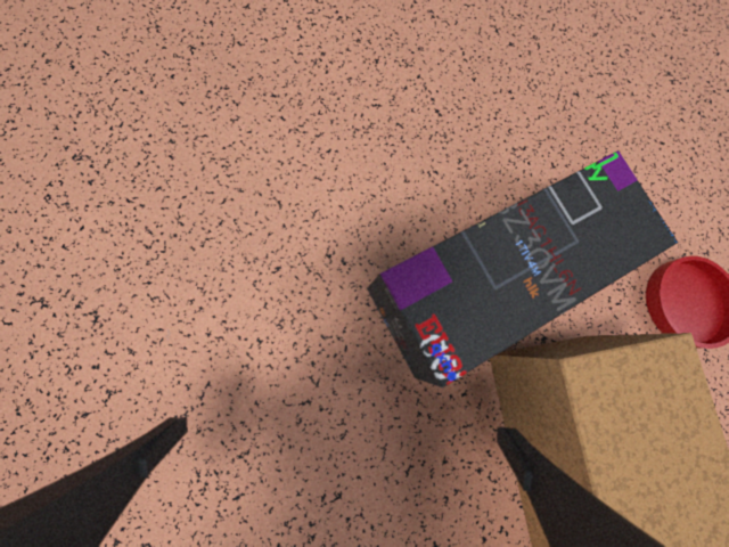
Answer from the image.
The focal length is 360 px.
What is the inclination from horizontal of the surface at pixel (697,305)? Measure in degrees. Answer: 0
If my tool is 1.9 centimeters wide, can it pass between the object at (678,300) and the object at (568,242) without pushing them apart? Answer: Yes.
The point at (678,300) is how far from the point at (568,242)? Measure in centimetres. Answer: 10.9
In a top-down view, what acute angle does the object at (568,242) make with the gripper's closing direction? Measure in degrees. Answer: 30
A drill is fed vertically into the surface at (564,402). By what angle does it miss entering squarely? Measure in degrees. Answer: 89
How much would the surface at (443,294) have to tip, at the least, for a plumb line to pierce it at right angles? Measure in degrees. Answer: 0
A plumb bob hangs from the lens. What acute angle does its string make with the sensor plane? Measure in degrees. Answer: 77
